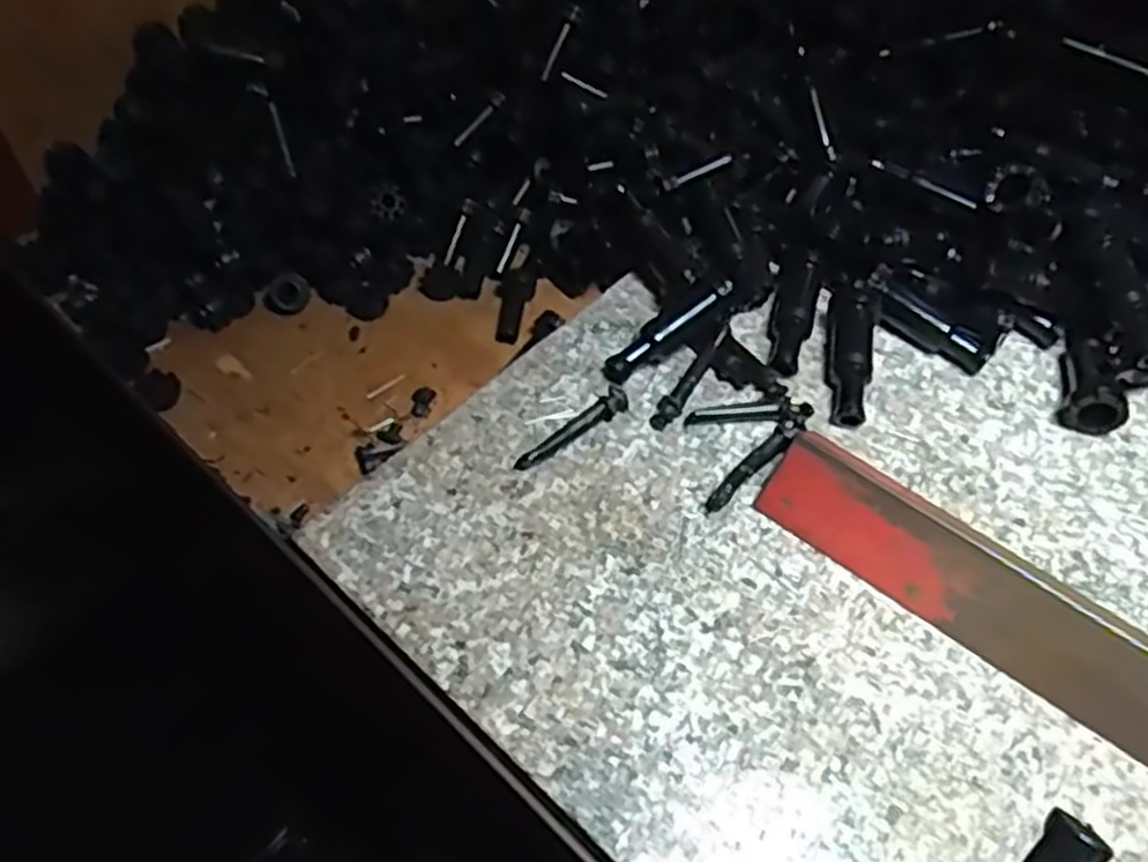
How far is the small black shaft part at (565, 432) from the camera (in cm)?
39.2
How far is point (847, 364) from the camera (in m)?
0.402
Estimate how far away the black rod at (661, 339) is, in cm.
41.0
